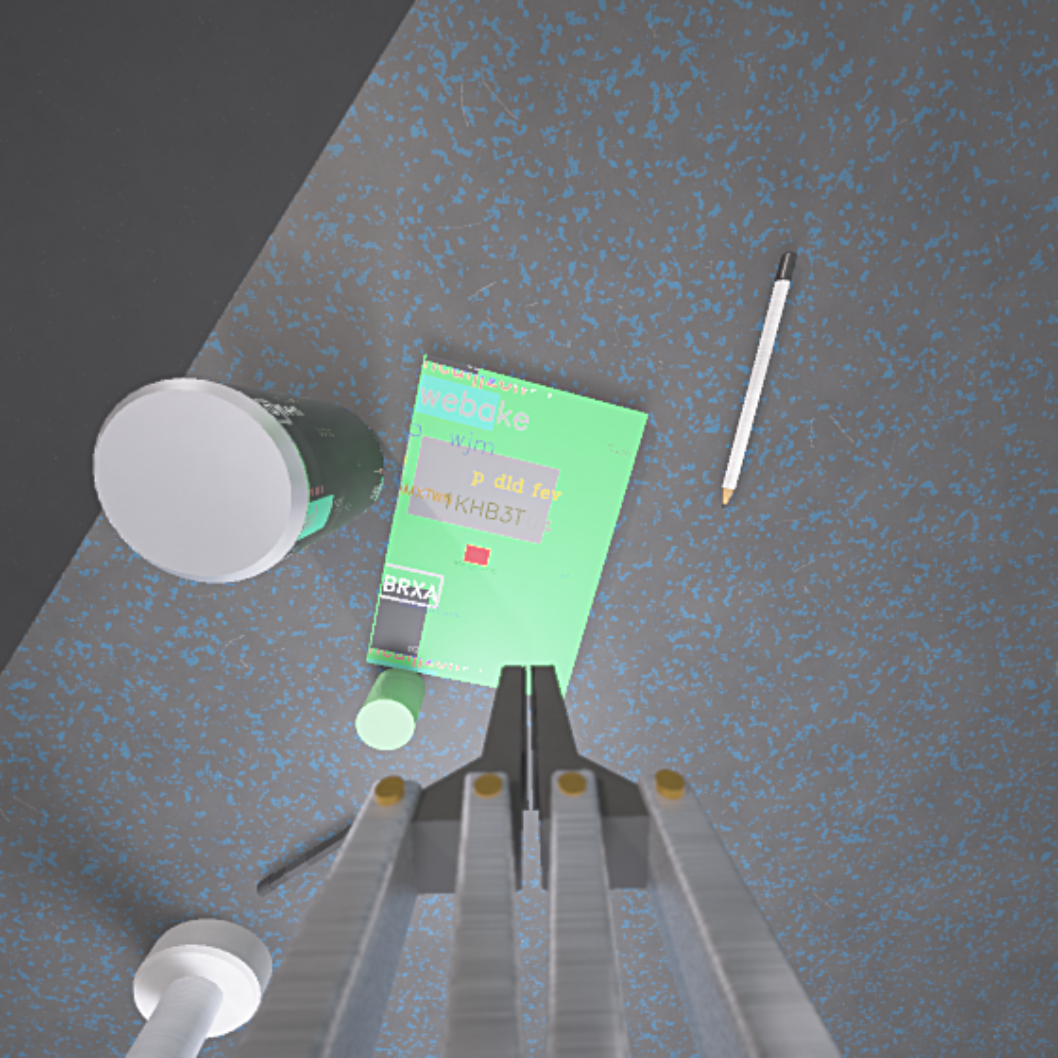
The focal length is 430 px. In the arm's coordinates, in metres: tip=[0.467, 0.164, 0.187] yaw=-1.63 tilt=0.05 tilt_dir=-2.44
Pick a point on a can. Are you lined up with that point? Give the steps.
Can: at (231, 475)
Going straight down, the gripper lands at: (516, 539)
Gap right in the picture: about -0.101 m
Gap up in the picture: about 0.050 m
Picture right, in the arm's axes = (cos(yaw), sin(yaw)) = (cos(-1.63), sin(-1.63)) = (-0.059, -0.998)
Picture up, in the arm's axes = (-sin(yaw), cos(yaw)) = (0.998, -0.059)
Move = gap right * picture right + gap up * picture up = -0.101 * (-0.059, -0.998) + 0.050 * (0.998, -0.059) = (0.056, 0.098) m
Target = tip + move = (0.467, 0.164) + (0.056, 0.098) = (0.523, 0.262) m
Length of the move = sqrt(0.056^2 + 0.098^2) = 0.113 m
Lined up (within 0.02 m)? 0.113 >= 0.02, so no
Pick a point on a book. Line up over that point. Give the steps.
Book: at (499, 524)
Going straight down, the gripper lands at: (516, 539)
Gap right in the picture: about -0.010 m
Gap up in the picture: about 0.009 m
Picture right, in the arm's axes = (cos(yaw), sin(yaw)) = (cos(-1.63), sin(-1.63)) = (-0.059, -0.998)
Picture up, in the arm's axes = (-sin(yaw), cos(yaw)) = (0.998, -0.059)
Move = gap right * picture right + gap up * picture up = -0.010 * (-0.059, -0.998) + 0.009 * (0.998, -0.059) = (0.010, 0.009) m
Target = tip + move = (0.467, 0.164) + (0.010, 0.009) = (0.477, 0.173) m
Length of the move = sqrt(0.010^2 + 0.009^2) = 0.013 m
Lined up already (within 0.02 m)? 0.013 < 0.02, so yes
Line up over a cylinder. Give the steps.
Cylinder: at (392, 709)
Going straight down, the gripper lands at: (516, 539)
Gap right in the picture: about -0.075 m
Gap up in the picture: about -0.096 m
Picture right, in the arm's axes = (cos(yaw), sin(yaw)) = (cos(-1.63), sin(-1.63)) = (-0.059, -0.998)
Picture up, in the arm's axes = (-sin(yaw), cos(yaw)) = (0.998, -0.059)
Move = gap right * picture right + gap up * picture up = -0.075 * (-0.059, -0.998) + (-0.096) * (0.998, -0.059) = (-0.091, 0.081) m
Target = tip + move = (0.467, 0.164) + (-0.091, 0.081) = (0.376, 0.245) m
Length of the move = sqrt((-0.091)^2 + 0.081^2) = 0.122 m
Lined up already (within 0.02 m)? 0.122 >= 0.02, so no
